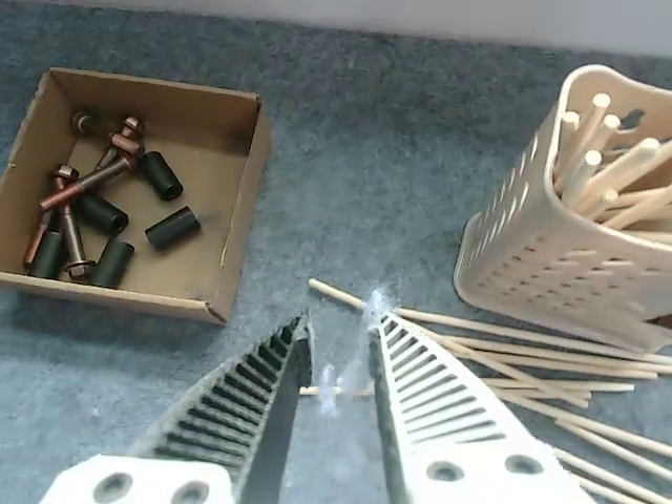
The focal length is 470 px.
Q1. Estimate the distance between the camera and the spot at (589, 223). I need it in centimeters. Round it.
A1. Approx. 18 centimetres

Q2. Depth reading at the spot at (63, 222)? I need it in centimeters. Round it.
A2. Approx. 33 centimetres

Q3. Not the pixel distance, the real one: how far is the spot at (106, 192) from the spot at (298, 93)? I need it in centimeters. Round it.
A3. Approx. 17 centimetres

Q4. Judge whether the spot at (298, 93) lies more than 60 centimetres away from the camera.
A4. No

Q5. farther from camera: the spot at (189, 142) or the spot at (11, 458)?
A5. The spot at (189, 142)

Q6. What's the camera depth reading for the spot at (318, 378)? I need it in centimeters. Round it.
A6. Approx. 31 centimetres

